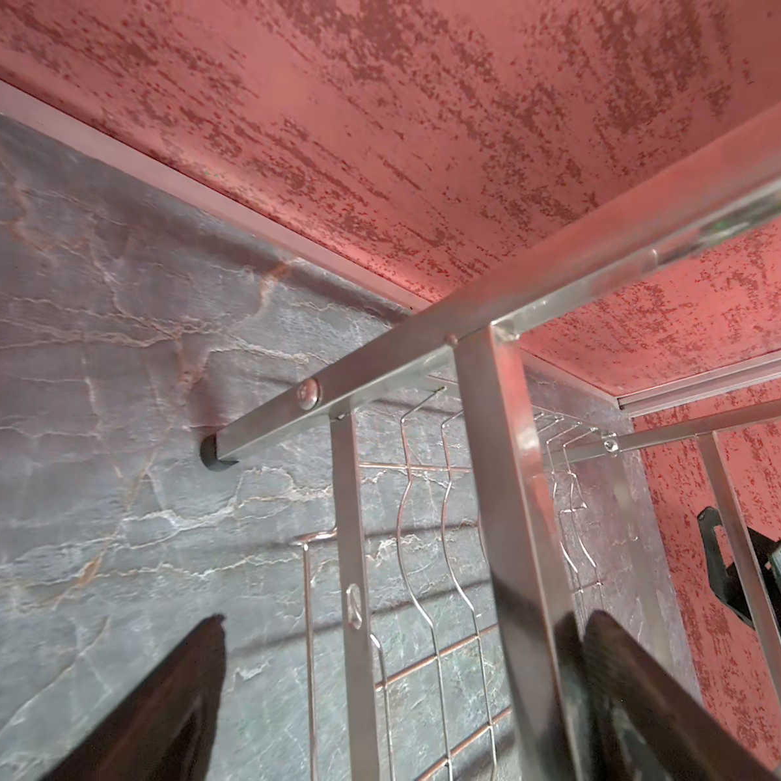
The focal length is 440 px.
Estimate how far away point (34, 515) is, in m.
0.147
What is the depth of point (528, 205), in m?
0.299
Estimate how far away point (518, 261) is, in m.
0.097
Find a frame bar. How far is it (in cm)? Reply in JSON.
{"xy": [540, 636], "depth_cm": 8.2}
